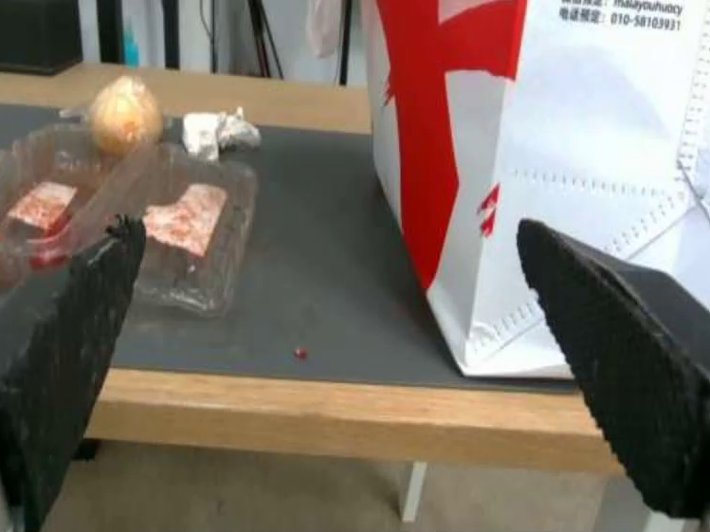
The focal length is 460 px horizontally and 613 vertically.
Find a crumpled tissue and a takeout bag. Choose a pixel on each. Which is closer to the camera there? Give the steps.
Crumpled tissue: at (220, 132), depth ≈ 51.4 cm
Takeout bag: at (566, 113), depth ≈ 22.3 cm
Comparison: 22.3 < 51.4
Answer: takeout bag
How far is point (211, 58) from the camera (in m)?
2.015
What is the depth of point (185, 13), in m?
1.804
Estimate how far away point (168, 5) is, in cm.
146.7
